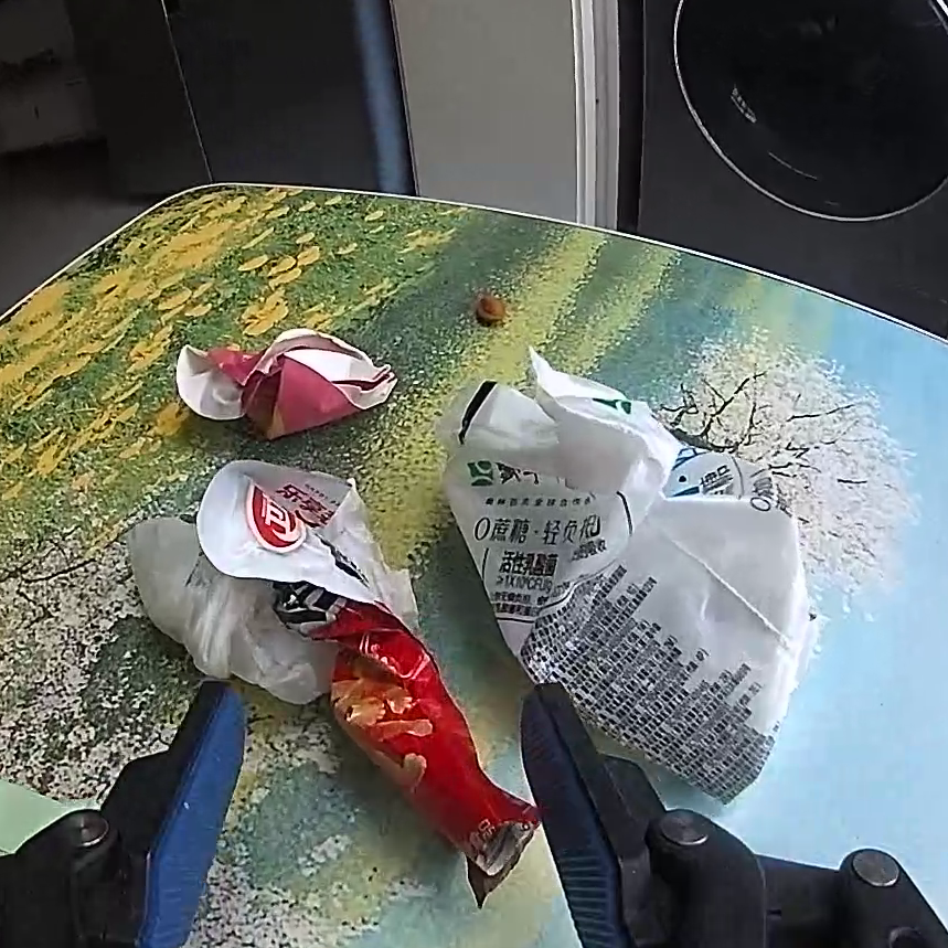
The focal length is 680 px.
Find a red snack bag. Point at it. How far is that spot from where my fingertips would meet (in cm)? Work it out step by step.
Where the fingertips would meet: pixel (387, 713), depth ≈ 12.9 cm
Red snack bag: pixel (395, 705), depth ≈ 13.3 cm
Ahead = object depth − fingertip depth = 13.3 − 12.9 = 0.4 cm
Right of the fingertips ≈ 0.2 cm
Down from the fingertips ≈ 0.0 cm
Total distance = √(ahead² + right² + down²) = √(0.4² + 0.2² + 0.0²) = 0.4 cm
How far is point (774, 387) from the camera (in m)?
0.21
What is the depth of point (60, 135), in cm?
217.2
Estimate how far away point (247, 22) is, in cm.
105.8
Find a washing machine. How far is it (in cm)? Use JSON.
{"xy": [831, 29], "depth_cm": 59.9}
